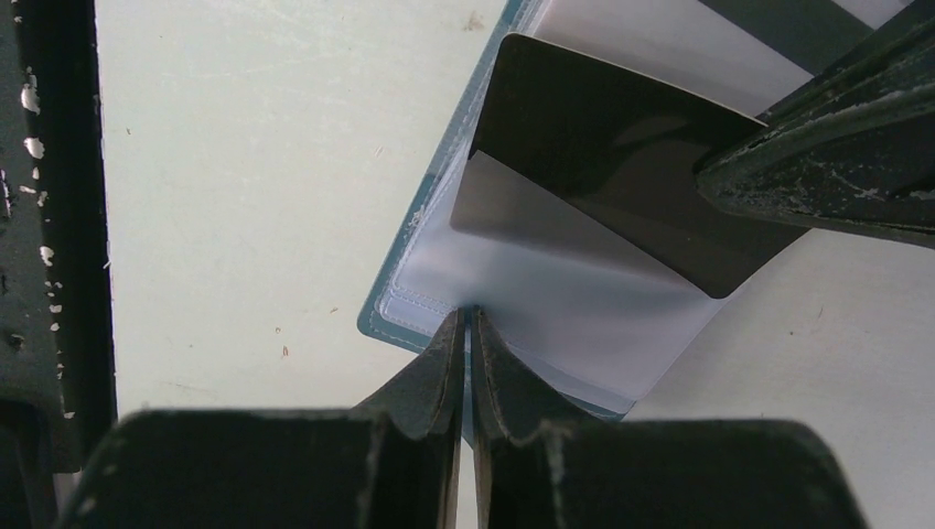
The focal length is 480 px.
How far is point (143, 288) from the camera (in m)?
0.148
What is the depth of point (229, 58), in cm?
11.8
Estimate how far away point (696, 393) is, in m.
0.178
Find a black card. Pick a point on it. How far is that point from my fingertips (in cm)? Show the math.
Where the fingertips would meet: pixel (466, 318), depth ~ 14.9 cm
Black card: pixel (595, 129), depth ~ 11.9 cm
Ahead = object depth - fingertip depth = 11.9 - 14.9 = -3.0 cm
Right of the fingertips ~ 3.3 cm
Down from the fingertips ~ -5.1 cm
Total distance = sqrt(ahead**2 + right**2 + down**2) = sqrt((-3.0)**2 + 3.3**2 + (-5.1)**2) = 6.8 cm
